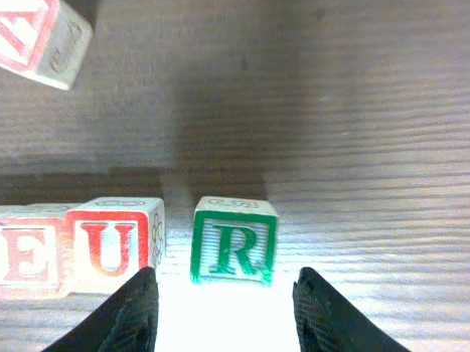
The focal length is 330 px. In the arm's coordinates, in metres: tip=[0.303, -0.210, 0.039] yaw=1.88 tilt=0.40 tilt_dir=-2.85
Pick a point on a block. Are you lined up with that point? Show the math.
Block: at (235, 221)
Going straight down, the gripper lands at: (219, 262)
Offset right in the picture ~ 0.006 m
Offset up in the picture ~ 0.014 m
Picture right, in the arm's axes = (cos(yaw), sin(yaw)) = (cos(1.88), sin(1.88)) = (-0.304, 0.953)
Picture up, in the arm's axes = (-sin(yaw), cos(yaw)) = (-0.953, -0.304)
Move = offset right * picture right + offset up * picture up = 0.006 * (-0.304, 0.953) + 0.014 * (-0.953, -0.304) = (-0.015, 0.001) m
Target = tip + move = (0.303, -0.210) + (-0.015, 0.001) = (0.288, -0.209) m
Length of the move = sqrt((-0.015)**2 + 0.001**2) = 0.015 m
Lined up (within 0.02 m)? 0.015 < 0.02, so yes
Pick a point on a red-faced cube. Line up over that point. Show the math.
Red-faced cube: at (29, 250)
Going straight down, the gripper lands at: (219, 262)
Offset right in the picture ~ -0.069 m
Offset up in the picture ~ 0.002 m
Picture right, in the arm's axes = (cos(yaw), sin(yaw)) = (cos(1.88), sin(1.88)) = (-0.304, 0.953)
Picture up, in the arm's axes = (-sin(yaw), cos(yaw)) = (-0.953, -0.304)
Move = offset right * picture right + offset up * picture up = -0.069 * (-0.304, 0.953) + 0.002 * (-0.953, -0.304) = (0.019, -0.066) m
Target = tip + move = (0.303, -0.210) + (0.019, -0.066) = (0.322, -0.276) m
Length of the move = sqrt(0.019**2 + (-0.066)**2) = 0.069 m
Lined up before the move (within 0.02 m)? 0.069 >= 0.02, so no
